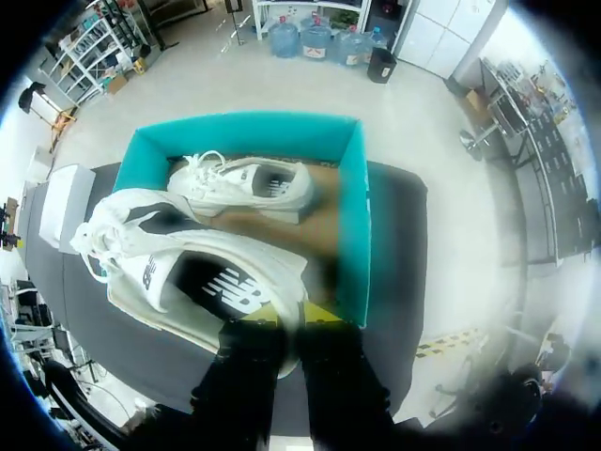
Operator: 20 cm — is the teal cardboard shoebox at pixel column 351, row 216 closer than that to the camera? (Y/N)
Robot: N
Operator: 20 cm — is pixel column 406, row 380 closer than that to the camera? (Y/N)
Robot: N
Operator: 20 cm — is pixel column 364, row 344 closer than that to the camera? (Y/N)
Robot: N
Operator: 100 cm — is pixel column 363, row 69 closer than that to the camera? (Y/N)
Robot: N
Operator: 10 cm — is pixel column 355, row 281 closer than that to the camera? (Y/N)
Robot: N
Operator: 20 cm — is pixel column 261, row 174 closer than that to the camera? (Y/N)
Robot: N
